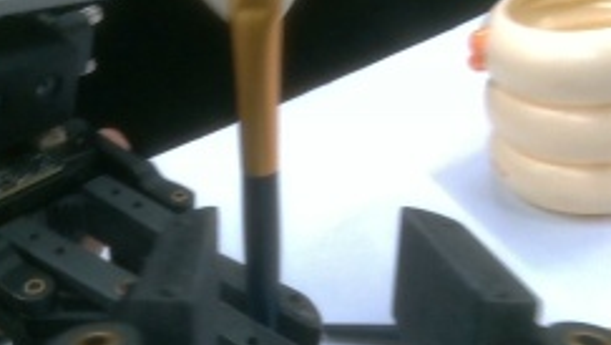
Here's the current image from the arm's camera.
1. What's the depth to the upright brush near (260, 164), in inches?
3.6in from the camera.
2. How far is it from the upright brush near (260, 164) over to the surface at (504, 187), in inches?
They're about 10.3in apart.
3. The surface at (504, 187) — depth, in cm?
The surface at (504, 187) sits about 32.5cm away.
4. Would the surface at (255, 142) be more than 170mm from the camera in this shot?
no
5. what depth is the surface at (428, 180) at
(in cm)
That's 34.8cm.
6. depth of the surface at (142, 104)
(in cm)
I'd estimate 72.7cm.
